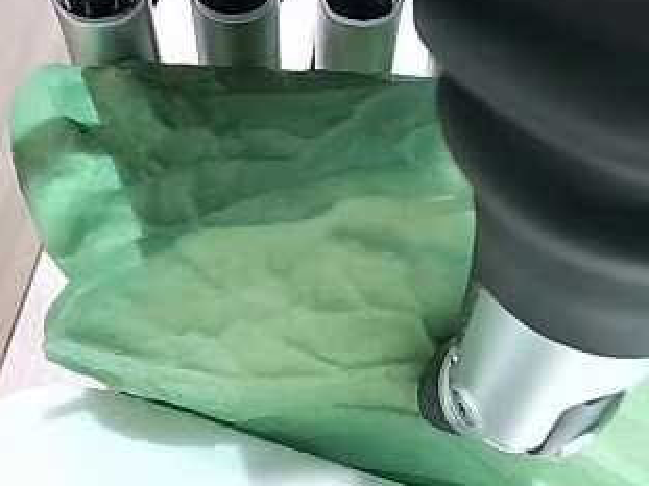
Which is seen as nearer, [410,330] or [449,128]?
[449,128]

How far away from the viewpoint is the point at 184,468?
0.104 m

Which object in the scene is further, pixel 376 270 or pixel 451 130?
pixel 376 270

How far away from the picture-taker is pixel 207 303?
10.8 centimetres

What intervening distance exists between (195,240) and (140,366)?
2.4 cm

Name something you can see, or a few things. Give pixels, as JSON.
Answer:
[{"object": "green leaf", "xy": [263, 272]}]

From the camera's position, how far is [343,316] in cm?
10.5

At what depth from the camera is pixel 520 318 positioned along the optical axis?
0.245 feet

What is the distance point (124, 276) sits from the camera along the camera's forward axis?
112 mm

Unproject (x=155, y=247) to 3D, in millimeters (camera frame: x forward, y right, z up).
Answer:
(111, -29, -1)

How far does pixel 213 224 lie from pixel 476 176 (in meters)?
0.055

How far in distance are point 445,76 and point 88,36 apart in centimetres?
8.3

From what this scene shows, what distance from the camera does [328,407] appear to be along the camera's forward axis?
10.7 cm

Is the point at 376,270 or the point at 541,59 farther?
the point at 376,270

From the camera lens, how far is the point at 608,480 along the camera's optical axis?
106mm

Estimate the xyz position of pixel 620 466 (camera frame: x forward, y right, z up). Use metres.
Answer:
(0.104, 0.047, -0.036)

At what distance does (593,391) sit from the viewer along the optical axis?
0.079 meters

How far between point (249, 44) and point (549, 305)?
90 mm
